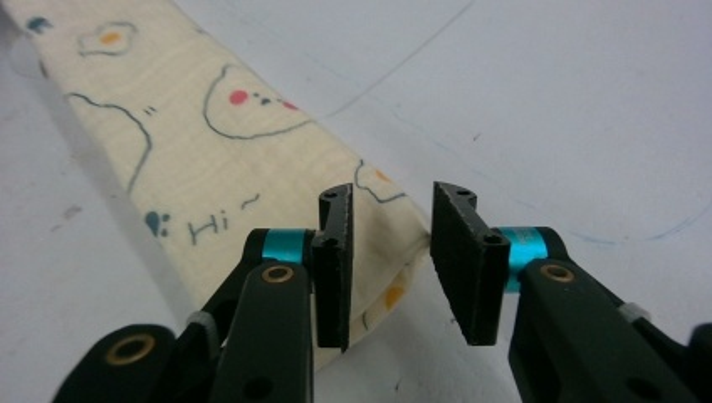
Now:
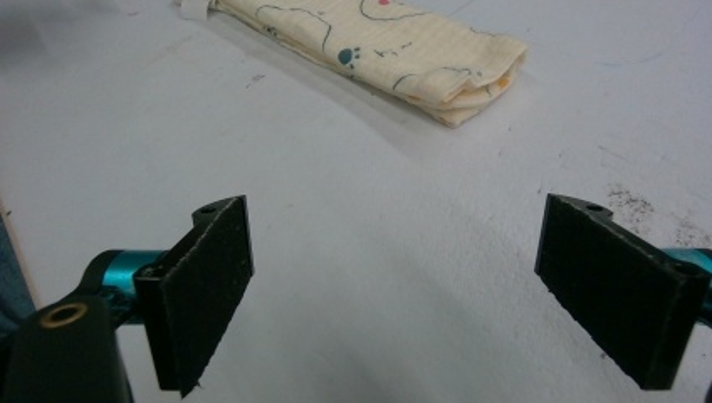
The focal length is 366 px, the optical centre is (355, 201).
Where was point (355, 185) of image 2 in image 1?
out of view
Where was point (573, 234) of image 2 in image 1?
on the gripper
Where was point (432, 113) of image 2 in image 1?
hidden
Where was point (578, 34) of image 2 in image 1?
[557, 151]
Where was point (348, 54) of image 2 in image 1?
[155, 222]
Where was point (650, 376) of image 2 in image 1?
on the gripper
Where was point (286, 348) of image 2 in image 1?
out of view
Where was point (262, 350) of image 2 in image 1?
out of view
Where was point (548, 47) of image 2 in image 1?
[501, 182]
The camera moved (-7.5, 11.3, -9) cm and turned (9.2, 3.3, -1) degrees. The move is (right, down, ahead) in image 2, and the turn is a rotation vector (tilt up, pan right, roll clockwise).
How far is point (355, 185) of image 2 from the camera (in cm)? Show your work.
Same point in image 1: out of view, so can't triangulate
Depth by eye ≈ 18.1 cm
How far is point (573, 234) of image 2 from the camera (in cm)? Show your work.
Same point in image 1: it moves with the camera, so can't triangulate
Depth by eye ≈ 8.6 cm
